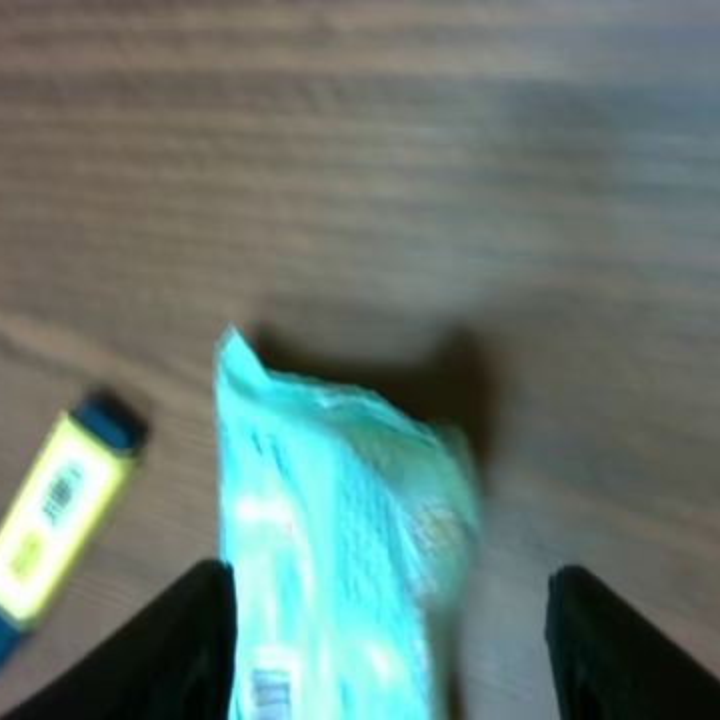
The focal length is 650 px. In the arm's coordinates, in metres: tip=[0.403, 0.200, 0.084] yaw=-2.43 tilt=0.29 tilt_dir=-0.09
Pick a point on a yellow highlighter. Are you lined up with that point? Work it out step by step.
Yellow highlighter: pixel (95, 443)
Spot straight below the gripper: (455, 442)
Error right in the picture ≈ -0.112 m
Error up in the picture ≈ -0.015 m
Picture right, in the arm's axes = (cos(yaw), sin(yaw)) = (cos(-2.43), sin(-2.43)) = (-0.757, -0.653)
Picture up, in the arm's axes = (-sin(yaw), cos(yaw)) = (0.653, -0.757)
Move = error right × picture right + error up × picture up = -0.112 × (-0.757, -0.653) + (-0.015) × (0.653, -0.757) = (0.075, 0.084) m
New position = tip + move = (0.403, 0.200) + (0.075, 0.084) = (0.478, 0.284) m
Length of the move = √(0.075² + 0.084²) = 0.113 m
Lined up (within 0.02 m)? 0.113 ≥ 0.02, so no
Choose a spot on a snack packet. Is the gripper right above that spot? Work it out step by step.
Snack packet: pixel (349, 479)
Spot straight below the gripper: (455, 442)
Error right in the picture ≈ -0.024 m
Error up in the picture ≈ -0.008 m
Picture right, in the arm's axes = (cos(yaw), sin(yaw)) = (cos(-2.43), sin(-2.43)) = (-0.757, -0.653)
Picture up, in the arm's axes = (-sin(yaw), cos(yaw)) = (0.653, -0.757)
Move = error right × picture right + error up × picture up = -0.024 × (-0.757, -0.653) + (-0.008) × (0.653, -0.757) = (0.013, 0.022) m
New position = tip + move = (0.403, 0.200) + (0.013, 0.022) = (0.416, 0.222) m
Length of the move = √(0.013² + 0.022²) = 0.026 m
Lined up (within 0.02 m)? 0.026 ≥ 0.02, so no
